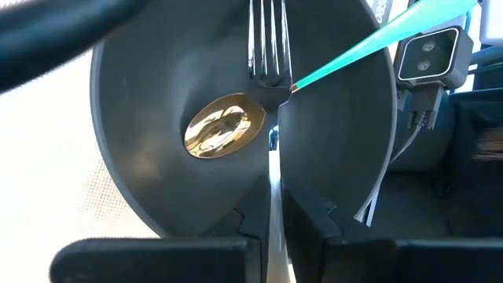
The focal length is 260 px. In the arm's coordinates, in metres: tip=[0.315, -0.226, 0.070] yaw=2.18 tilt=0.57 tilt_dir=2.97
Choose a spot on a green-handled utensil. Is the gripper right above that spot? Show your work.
Green-handled utensil: pixel (402, 28)
Spot straight below the gripper: (227, 176)
Error right in the picture ~ 0.082 m
Error up in the picture ~ 0.086 m
Picture right, in the arm's axes = (cos(yaw), sin(yaw)) = (cos(2.18), sin(2.18)) = (-0.572, 0.820)
Picture up, in the arm's axes = (-sin(yaw), cos(yaw)) = (-0.820, -0.572)
Move = error right * picture right + error up * picture up = 0.082 * (-0.572, 0.820) + 0.086 * (-0.820, -0.572) = (-0.117, 0.018) m
New position = tip + move = (0.315, -0.226) + (-0.117, 0.018) = (0.198, -0.208) m
Length of the move = sqrt((-0.117)**2 + 0.018**2) = 0.118 m
Lined up (within 0.02 m)? 0.118 >= 0.02, so no
